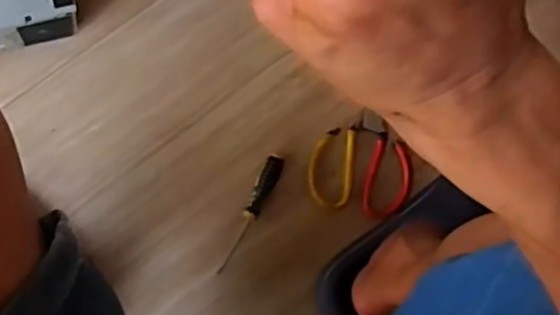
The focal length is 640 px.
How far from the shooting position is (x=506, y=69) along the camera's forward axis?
0.746 ft

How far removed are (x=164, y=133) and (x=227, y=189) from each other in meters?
0.099

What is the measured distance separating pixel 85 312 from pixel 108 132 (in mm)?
386

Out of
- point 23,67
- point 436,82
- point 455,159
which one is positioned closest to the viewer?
point 436,82

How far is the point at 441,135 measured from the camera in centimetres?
23.5

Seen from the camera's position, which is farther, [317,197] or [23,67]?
[317,197]

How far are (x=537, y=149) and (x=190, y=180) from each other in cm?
55.4

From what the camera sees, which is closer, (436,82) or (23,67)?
(436,82)

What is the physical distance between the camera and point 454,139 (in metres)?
0.234

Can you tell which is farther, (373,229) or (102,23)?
(373,229)

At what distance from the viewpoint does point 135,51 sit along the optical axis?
72.0 centimetres

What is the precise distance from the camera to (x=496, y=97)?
0.748ft

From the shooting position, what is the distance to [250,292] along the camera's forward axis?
74.7 centimetres

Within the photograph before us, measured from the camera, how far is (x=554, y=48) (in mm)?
847

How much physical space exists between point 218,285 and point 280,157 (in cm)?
16.4

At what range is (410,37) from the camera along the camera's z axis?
198 mm

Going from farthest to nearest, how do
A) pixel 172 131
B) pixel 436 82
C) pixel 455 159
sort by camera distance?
pixel 172 131, pixel 455 159, pixel 436 82

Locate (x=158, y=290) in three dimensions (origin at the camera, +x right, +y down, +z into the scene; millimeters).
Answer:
(-140, 152, 734)

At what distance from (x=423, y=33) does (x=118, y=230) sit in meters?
0.589

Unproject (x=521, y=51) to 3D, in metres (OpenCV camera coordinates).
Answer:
(0.084, -0.037, 0.230)

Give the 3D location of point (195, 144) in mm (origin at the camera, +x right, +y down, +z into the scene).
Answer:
(-100, -15, 750)

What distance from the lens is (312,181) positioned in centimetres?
77.6

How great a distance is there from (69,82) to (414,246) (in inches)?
16.15
